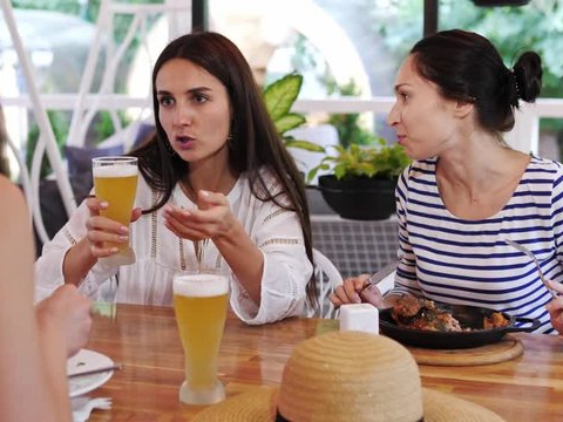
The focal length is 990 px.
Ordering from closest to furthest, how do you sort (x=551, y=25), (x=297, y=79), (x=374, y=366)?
(x=374, y=366) < (x=297, y=79) < (x=551, y=25)

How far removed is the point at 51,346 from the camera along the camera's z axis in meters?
1.19

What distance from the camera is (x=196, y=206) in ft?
7.78

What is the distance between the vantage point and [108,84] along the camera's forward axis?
5498 millimetres

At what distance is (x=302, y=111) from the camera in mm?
5260

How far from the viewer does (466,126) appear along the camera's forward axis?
2.26 meters

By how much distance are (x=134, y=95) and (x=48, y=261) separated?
4.21 meters

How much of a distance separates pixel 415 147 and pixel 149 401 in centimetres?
97

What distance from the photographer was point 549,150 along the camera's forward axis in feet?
16.6

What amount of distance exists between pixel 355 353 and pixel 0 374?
418 millimetres

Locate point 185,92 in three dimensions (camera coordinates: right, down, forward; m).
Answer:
(-0.22, -0.27, 2.28)

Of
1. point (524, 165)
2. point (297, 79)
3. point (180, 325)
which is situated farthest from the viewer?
point (297, 79)

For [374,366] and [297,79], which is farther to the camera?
[297,79]

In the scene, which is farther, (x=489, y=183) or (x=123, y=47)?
(x=123, y=47)

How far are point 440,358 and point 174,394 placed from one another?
0.47 metres

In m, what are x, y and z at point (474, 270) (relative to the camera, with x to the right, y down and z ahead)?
(0.43, 0.13, 2.21)

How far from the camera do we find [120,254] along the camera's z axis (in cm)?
201

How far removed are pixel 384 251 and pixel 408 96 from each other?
1716 millimetres

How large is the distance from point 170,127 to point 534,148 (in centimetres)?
281

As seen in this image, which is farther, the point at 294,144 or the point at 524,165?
the point at 294,144

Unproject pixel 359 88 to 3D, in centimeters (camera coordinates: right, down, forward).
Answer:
(42, -66, 538)

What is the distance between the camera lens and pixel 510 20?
512 cm

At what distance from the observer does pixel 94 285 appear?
2323mm
